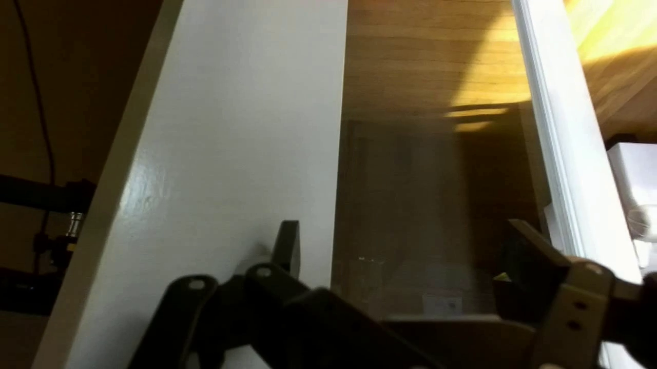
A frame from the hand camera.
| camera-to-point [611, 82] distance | 211 cm |
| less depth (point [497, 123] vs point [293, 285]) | Point [293, 285] |
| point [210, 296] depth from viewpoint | 10 cm |
